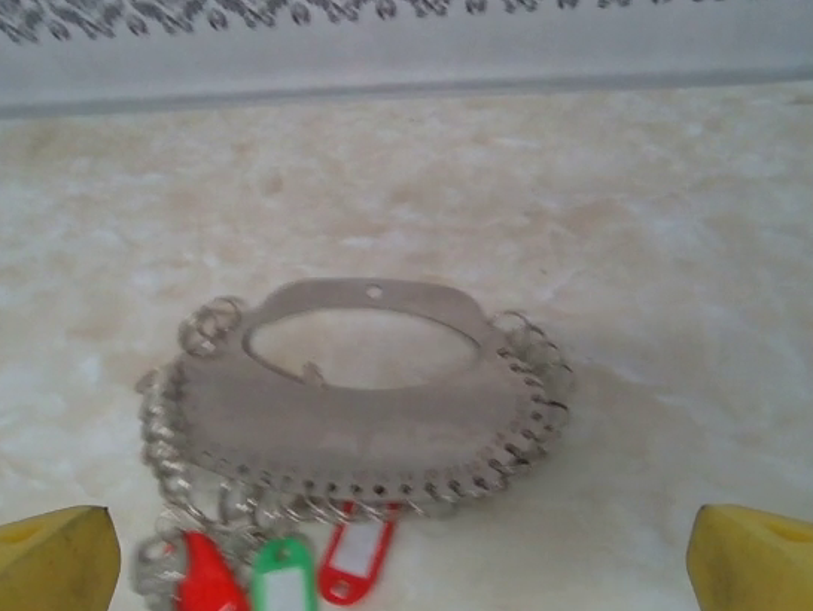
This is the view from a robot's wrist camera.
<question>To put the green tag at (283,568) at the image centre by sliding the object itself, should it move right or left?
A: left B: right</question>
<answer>B: right</answer>
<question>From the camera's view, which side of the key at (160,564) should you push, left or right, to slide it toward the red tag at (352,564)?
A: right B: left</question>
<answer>B: left</answer>
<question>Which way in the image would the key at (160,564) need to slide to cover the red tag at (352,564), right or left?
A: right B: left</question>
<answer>A: right</answer>
